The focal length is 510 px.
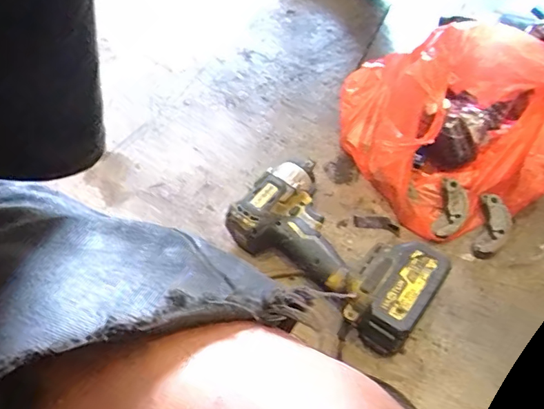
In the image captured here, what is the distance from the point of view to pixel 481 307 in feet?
2.031

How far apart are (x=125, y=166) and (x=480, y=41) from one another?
0.540 meters

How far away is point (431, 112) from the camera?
0.705 meters

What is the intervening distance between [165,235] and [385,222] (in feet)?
1.515

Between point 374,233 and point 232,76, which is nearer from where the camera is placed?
point 374,233

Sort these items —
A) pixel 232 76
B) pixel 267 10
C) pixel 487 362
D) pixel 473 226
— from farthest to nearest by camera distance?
pixel 267 10 > pixel 232 76 > pixel 473 226 > pixel 487 362

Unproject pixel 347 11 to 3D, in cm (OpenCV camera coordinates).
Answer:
(14.5, -37.1, 98.2)

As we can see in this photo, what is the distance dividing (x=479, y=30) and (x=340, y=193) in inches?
11.90

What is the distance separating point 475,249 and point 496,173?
110 millimetres

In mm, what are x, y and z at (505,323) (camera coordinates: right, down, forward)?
(285, 145, 608)

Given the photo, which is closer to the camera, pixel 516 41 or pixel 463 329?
pixel 463 329

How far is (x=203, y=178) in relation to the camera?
73.2 cm

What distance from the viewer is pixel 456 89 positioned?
75.0cm

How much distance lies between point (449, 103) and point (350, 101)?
0.142 metres

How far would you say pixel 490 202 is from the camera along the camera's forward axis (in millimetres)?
674

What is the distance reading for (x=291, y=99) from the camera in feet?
2.671

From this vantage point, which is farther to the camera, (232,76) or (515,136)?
(232,76)

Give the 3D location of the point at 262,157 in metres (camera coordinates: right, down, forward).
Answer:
(-0.014, -0.068, 0.741)

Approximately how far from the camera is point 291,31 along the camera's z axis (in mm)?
892

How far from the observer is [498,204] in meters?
0.671

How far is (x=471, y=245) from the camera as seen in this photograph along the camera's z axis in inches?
25.97

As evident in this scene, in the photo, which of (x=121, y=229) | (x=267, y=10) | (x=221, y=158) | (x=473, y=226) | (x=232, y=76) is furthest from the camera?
(x=267, y=10)

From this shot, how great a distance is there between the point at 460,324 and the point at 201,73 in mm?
555
